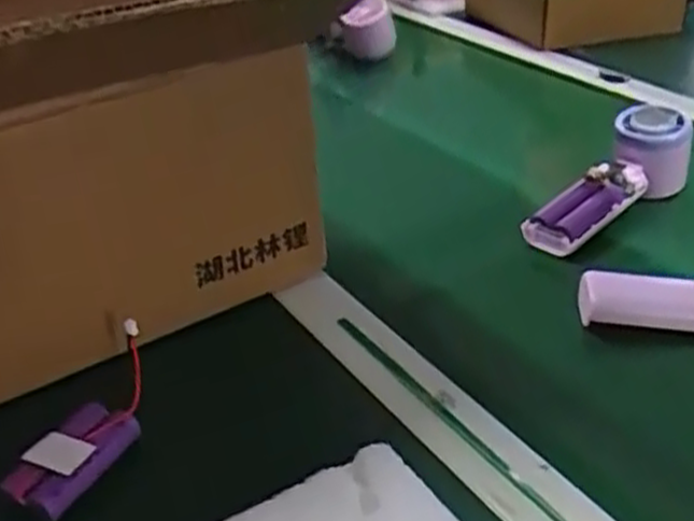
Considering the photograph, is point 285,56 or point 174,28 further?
point 285,56

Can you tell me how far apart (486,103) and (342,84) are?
8.67 inches

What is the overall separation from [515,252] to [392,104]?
0.595m

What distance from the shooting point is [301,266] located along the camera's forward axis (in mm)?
548

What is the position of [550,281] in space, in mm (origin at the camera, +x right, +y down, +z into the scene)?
(141, 15, 572)

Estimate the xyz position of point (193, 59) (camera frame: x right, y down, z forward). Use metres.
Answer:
(-0.078, -0.101, 0.418)

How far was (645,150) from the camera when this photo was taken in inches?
24.76

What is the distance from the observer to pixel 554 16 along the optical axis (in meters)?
0.949

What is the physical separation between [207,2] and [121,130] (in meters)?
0.133

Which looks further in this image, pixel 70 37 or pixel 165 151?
pixel 165 151

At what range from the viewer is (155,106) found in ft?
1.455

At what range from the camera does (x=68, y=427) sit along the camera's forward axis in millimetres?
412

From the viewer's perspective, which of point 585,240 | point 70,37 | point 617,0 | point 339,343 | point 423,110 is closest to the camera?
point 70,37

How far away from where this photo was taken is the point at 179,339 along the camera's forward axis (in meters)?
0.501

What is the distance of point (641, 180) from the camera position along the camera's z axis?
2.009 feet

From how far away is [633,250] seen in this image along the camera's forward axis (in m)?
0.620

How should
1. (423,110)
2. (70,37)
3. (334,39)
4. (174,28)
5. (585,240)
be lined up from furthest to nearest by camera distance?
(423,110), (334,39), (585,240), (174,28), (70,37)

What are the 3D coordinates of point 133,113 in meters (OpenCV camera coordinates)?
(-0.113, -0.078, 0.440)

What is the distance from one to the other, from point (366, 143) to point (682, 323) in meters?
0.560

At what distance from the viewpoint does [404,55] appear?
1099 millimetres

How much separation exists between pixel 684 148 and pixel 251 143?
334mm

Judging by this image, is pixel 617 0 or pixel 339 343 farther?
pixel 617 0

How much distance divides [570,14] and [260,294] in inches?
23.52
